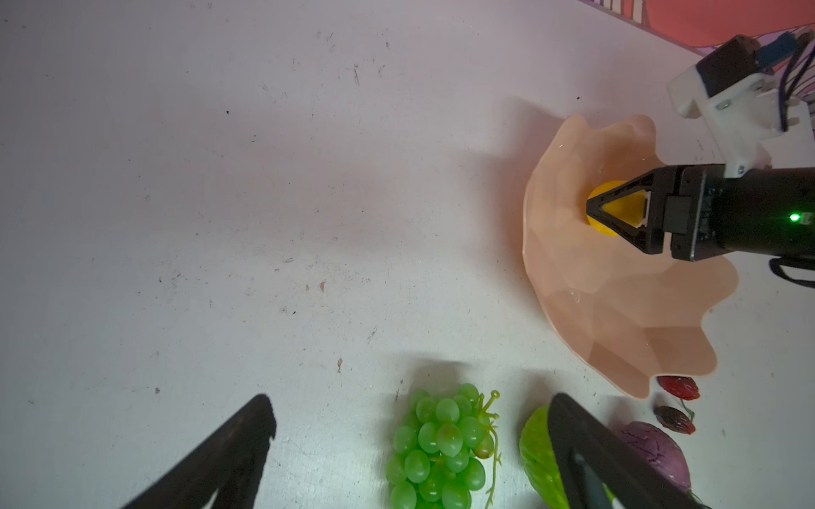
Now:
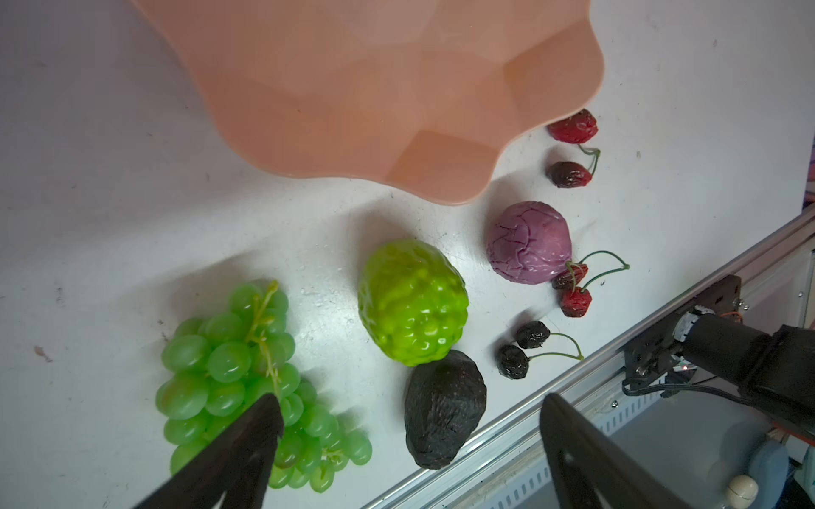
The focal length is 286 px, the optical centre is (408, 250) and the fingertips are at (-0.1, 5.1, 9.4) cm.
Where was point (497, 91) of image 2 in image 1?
[640, 341]
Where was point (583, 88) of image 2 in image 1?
[702, 366]
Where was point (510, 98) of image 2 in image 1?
[651, 349]
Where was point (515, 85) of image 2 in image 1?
[652, 343]
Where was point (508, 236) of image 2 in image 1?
[638, 443]
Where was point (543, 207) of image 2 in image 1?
[664, 434]
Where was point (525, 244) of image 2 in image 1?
[654, 456]
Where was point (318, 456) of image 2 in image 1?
out of view
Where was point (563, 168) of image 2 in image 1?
[672, 412]
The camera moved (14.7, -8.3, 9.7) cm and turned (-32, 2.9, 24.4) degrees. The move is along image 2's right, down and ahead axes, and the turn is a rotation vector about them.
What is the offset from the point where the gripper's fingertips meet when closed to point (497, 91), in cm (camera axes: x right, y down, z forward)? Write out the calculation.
Same point in image 1: (640, 341)
Lens distortion: small
With the camera's turn undone = (640, 341) rotated by (32, -2.9, -24.4) degrees = (616, 75)
Shift in x = 616 − 497 = 119 px
Pixels from centre = 616 − 408 = 208 px
Depth = (focal length × move right − pixels from centre × move ahead) / shift = (286 × 14.7 − 208 × 9.7) / 119 = (4204.2 − 2017.6) / 119 = 2186.6 / 119 = 18.4 cm
Right of the camera ≈ 5.7 cm
Down from the camera ≈ -9.6 cm
From the fingertips = (right, down, depth) − fingertips = (5.7, -9.6, 18.4) − (-0.1, 5.1, 9.4) = (5.8, -14.7, 9.0) cm
Would the fingertips close on that exact spot? no
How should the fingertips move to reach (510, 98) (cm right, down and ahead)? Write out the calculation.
Same point in image 1: (651, 349)
Lens distortion: small
With the camera's turn undone = (651, 349) rotated by (32, -2.9, -24.4) degrees = (627, 79)
Shift in x = 627 − 510 = 117 px
Pixels from centre = 627 − 408 = 219 px
Depth = (focal length × move right − pixels from centre × move ahead) / shift = (286 × 14.7 − 219 × 9.7) / 117 = (4204.2 − 2124.3) / 117 = 2079.9 / 117 = 17.8 cm
Right of the camera ≈ 6.3 cm
Down from the camera ≈ -8.9 cm
From the fingertips = (right, down, depth) − fingertips = (6.3, -8.9, 17.8) − (-0.1, 5.1, 9.4) = (6.4, -14.0, 8.4) cm
Would the fingertips close on that exact spot? no
